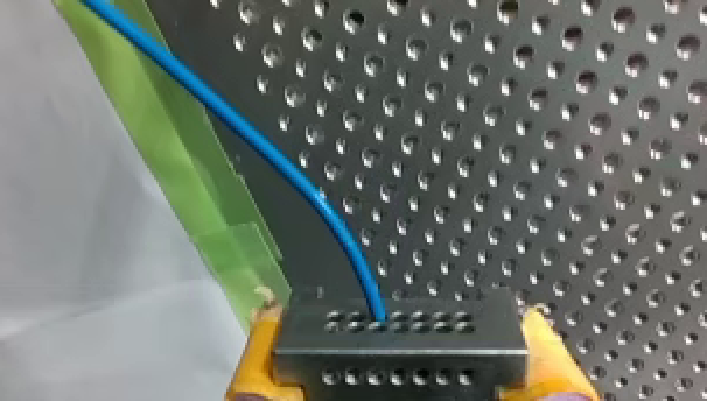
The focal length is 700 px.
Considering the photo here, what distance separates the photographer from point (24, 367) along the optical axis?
1.542 feet

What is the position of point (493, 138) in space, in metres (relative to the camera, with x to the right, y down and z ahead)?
(0.063, -0.028, 0.313)

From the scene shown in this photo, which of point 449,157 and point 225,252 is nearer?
point 449,157

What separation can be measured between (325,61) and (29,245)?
8.47 inches

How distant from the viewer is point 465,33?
0.29 metres

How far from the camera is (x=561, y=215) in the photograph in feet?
1.07

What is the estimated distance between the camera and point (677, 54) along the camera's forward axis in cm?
28.1

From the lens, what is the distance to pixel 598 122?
304 millimetres

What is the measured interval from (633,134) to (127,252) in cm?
26.7

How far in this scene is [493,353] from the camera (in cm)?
10.6

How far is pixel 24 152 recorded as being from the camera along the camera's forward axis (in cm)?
37.2

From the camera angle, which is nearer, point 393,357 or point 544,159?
point 393,357

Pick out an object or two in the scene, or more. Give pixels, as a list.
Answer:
- blue cable (246, 129)
- grey perforated connector (400, 339)

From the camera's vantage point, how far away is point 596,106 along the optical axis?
0.30 metres

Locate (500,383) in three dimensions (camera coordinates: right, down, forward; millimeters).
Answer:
(23, 29, 108)

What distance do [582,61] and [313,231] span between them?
0.496 ft

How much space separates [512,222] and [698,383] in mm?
140

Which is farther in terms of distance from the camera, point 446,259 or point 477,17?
point 446,259
